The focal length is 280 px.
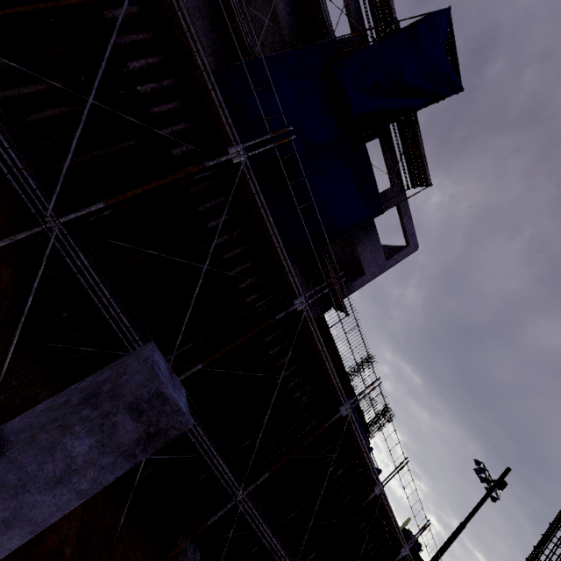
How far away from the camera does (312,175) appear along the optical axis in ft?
41.3

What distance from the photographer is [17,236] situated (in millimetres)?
4883

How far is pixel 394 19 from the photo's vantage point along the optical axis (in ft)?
43.9

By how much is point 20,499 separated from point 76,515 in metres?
5.49

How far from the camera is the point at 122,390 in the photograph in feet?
6.60

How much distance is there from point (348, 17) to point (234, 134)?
13.4m

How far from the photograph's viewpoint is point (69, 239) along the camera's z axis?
17.1ft

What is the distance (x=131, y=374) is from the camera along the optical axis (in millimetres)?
2139

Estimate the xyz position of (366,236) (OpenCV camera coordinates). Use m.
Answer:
(5.13, -2.63, 16.66)

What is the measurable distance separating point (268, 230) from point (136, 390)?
586 cm

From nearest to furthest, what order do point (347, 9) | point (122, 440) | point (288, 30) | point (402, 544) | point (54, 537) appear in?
1. point (122, 440)
2. point (54, 537)
3. point (402, 544)
4. point (288, 30)
5. point (347, 9)

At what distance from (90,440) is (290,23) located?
17085 millimetres

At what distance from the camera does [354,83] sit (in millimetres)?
12352

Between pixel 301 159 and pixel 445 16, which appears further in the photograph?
pixel 445 16

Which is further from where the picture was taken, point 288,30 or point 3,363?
point 288,30

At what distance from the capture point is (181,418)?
2230mm

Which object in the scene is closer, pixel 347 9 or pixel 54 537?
pixel 54 537

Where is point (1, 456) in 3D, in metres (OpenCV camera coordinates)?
(-1.79, 1.13, 1.80)

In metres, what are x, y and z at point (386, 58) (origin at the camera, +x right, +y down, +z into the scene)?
(4.91, -10.33, 13.04)

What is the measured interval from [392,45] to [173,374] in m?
16.9

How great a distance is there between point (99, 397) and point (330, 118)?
13770 mm

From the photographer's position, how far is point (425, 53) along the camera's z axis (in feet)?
45.9

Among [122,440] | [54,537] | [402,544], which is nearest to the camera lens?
[122,440]
